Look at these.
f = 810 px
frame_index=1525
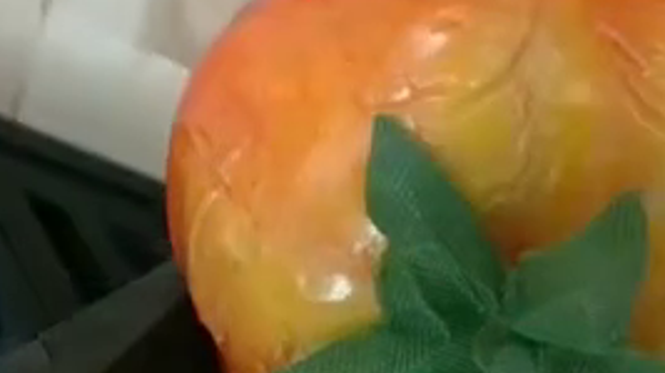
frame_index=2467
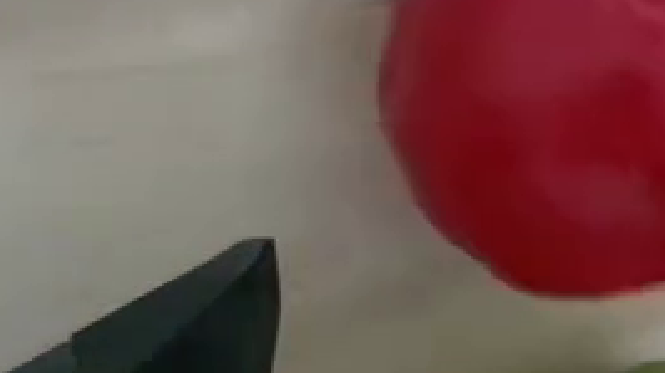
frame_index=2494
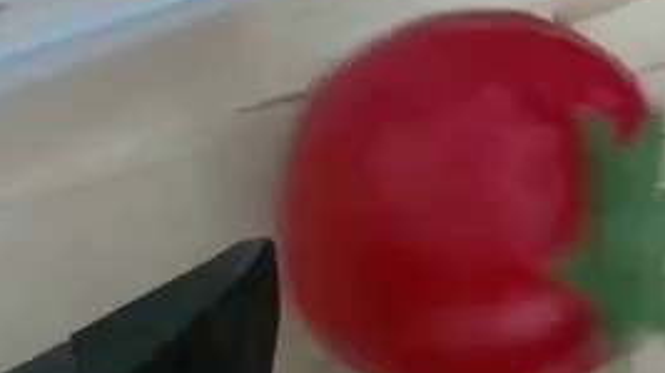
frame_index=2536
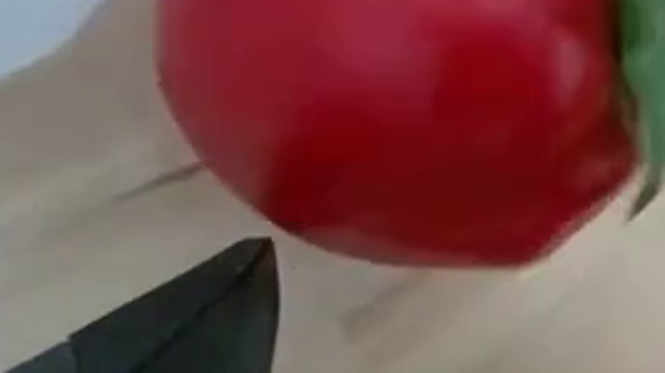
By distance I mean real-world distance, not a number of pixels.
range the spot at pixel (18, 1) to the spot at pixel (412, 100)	2.8 inches
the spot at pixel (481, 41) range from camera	2.9 inches
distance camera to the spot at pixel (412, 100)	3.1 inches
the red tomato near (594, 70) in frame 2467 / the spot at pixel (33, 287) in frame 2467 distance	3.8 inches
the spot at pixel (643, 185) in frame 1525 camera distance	2.7 inches
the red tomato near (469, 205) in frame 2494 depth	4.5 inches
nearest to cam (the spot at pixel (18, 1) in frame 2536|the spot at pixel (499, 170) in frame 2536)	The spot at pixel (499, 170) in frame 2536
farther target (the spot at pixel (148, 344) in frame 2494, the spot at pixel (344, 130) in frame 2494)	The spot at pixel (344, 130) in frame 2494
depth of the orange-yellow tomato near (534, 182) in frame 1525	2.7 inches
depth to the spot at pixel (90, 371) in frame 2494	2.9 inches
